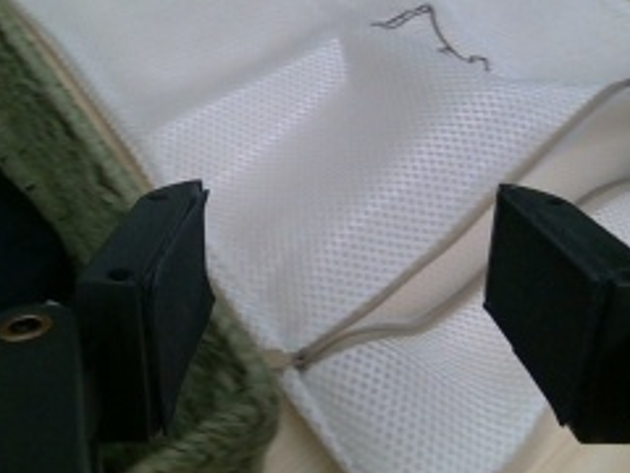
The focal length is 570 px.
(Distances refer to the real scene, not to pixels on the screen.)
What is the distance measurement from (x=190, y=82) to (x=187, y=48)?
0.035m

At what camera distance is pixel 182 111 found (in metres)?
0.303

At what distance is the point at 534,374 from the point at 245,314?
173mm

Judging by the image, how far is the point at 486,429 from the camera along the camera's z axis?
22.7 centimetres

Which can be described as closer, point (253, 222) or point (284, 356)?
point (284, 356)

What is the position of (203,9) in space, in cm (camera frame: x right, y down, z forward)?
(-7.6, -15.4, 38.2)

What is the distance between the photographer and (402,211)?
0.255 m

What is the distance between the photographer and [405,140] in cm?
26.9

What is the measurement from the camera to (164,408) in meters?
0.083

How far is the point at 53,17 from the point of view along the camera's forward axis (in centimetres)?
36.3

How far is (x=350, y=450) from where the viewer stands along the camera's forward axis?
0.214 metres

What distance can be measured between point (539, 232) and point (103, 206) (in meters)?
0.131

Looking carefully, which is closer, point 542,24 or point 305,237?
point 305,237

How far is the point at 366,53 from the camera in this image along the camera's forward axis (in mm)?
316

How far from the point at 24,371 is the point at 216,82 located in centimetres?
28.9

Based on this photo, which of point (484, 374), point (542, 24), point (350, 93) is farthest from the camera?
point (542, 24)

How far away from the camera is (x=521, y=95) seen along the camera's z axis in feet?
0.894

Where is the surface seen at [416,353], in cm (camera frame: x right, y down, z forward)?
(4.2, 4.8, 23.7)

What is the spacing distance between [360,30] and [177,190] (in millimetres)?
258

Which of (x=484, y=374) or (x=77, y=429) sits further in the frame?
(x=484, y=374)

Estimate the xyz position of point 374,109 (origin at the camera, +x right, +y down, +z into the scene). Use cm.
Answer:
(3.0, -6.6, 29.2)

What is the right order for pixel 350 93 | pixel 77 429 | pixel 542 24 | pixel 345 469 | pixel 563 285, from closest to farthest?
pixel 77 429
pixel 563 285
pixel 345 469
pixel 350 93
pixel 542 24

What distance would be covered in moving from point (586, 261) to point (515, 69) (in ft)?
1.013
